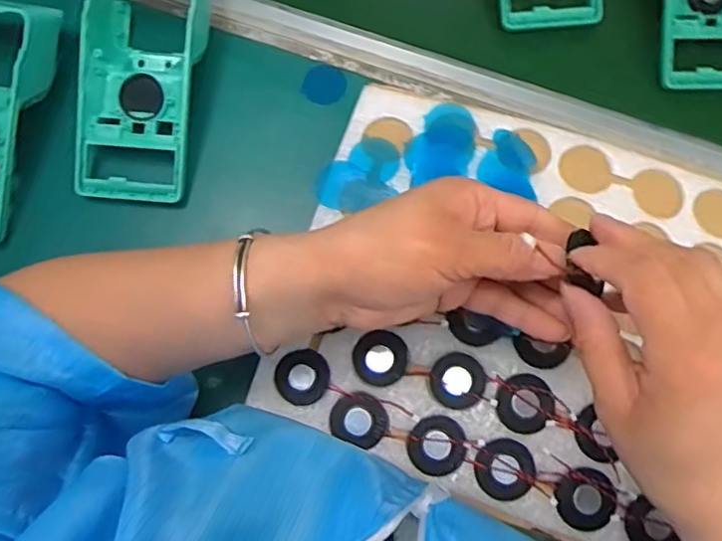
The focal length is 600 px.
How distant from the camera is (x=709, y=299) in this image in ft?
0.769

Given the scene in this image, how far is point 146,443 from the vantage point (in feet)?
0.915

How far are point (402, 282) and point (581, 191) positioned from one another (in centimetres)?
18.3

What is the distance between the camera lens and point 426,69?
48.8 centimetres

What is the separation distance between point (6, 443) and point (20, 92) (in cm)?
28.2

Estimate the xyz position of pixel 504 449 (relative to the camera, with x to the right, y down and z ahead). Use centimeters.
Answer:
(8.3, 10.4, 34.9)

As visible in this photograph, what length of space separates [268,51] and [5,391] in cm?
31.5

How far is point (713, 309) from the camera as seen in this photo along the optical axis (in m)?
0.230

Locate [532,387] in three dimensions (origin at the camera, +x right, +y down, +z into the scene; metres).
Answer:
(0.102, 0.069, 0.357)

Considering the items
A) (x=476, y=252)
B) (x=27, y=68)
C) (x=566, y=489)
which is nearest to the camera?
(x=476, y=252)

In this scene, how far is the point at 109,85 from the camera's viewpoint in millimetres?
464

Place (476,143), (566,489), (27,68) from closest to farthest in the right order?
(566,489), (476,143), (27,68)

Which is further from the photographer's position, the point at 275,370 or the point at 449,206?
the point at 275,370

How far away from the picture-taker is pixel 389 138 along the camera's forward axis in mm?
405

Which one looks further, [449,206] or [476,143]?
[476,143]

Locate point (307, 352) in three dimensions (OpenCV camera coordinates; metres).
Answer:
(-0.033, 0.051, 0.373)

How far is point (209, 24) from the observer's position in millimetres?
483

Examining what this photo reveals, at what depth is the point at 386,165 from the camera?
0.401m

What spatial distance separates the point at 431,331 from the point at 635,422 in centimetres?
14.7

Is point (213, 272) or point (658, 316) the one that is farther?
point (213, 272)

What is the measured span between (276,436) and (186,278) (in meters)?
0.090

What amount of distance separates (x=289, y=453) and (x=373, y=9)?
0.474 m

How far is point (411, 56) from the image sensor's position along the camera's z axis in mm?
487
